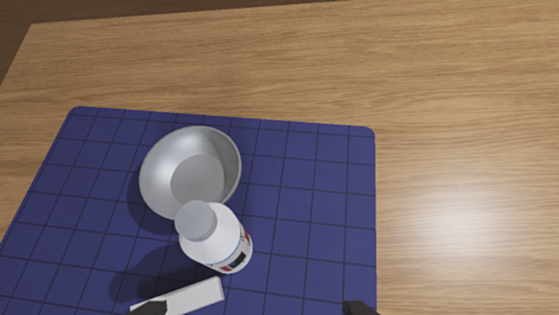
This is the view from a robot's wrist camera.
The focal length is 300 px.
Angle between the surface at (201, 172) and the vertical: 90 degrees
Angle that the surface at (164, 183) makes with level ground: 37 degrees
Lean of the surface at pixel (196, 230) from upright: 90 degrees
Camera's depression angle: 63 degrees
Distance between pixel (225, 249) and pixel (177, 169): 173 mm
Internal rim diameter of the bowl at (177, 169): 116 mm
